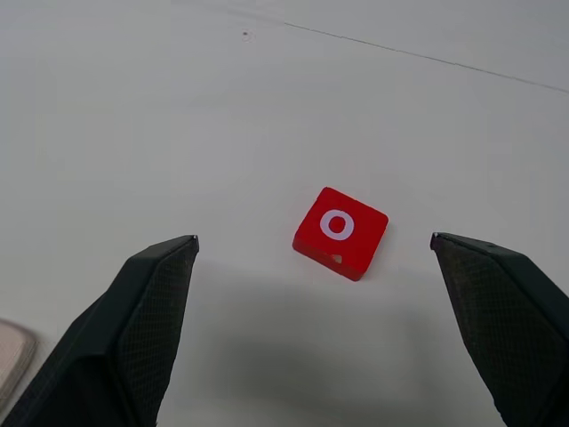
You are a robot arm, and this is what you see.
which one closer to camera, the spot at (494,331) or the spot at (279,252)? The spot at (494,331).
which one closer to camera, the spot at (396,376) or the spot at (524,275)? The spot at (524,275).
How far from the camera would you say the spot at (148,314) is? Roughly is fine. Approx. 7 cm.
Along the viewing direction, how far away is the spot at (172,264)? Roughly is fine. Approx. 8 cm.
Let me know whether the spot at (168,322) is farther from the camera than 5.6 cm. Return a boolean. True
Roughly how far is the spot at (148,314) from the spot at (494,331) in the actual scene? Roughly is fine. Approx. 7 cm.
